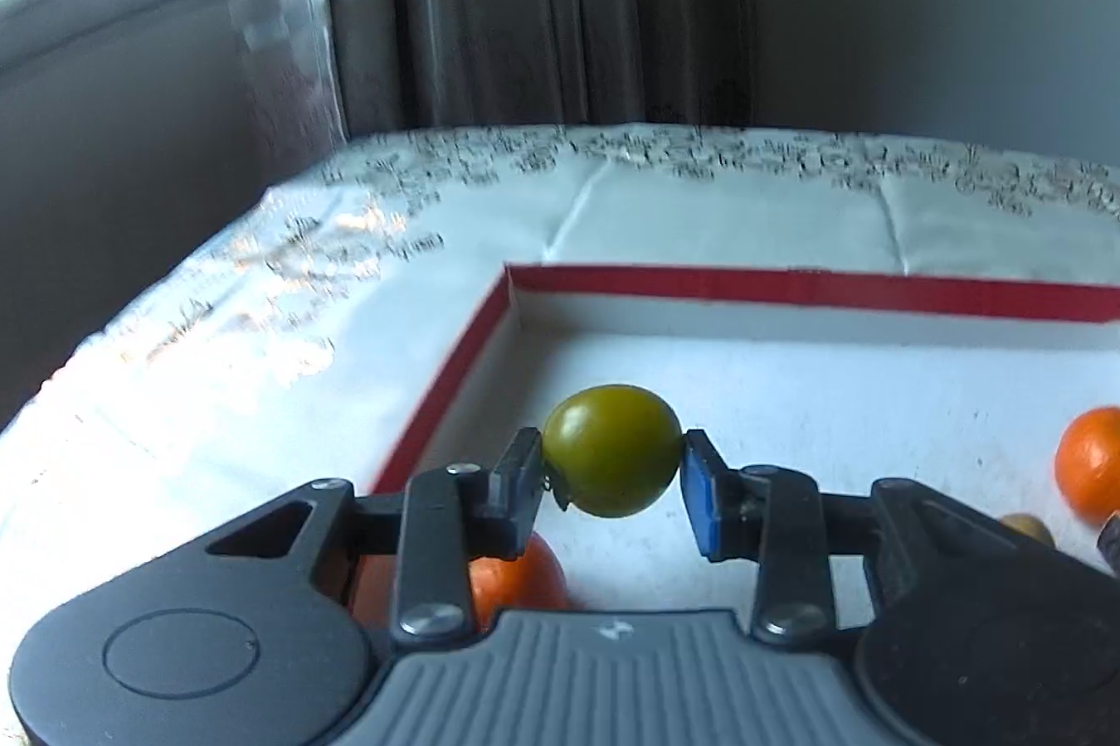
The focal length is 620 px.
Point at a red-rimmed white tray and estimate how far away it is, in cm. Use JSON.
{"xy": [850, 381], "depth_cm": 24.0}
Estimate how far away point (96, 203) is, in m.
0.54
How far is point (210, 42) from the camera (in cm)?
59.1
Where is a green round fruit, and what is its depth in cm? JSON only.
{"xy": [611, 441], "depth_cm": 12.7}
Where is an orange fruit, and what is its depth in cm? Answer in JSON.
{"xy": [1109, 456], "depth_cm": 15.3}
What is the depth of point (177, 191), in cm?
61.3
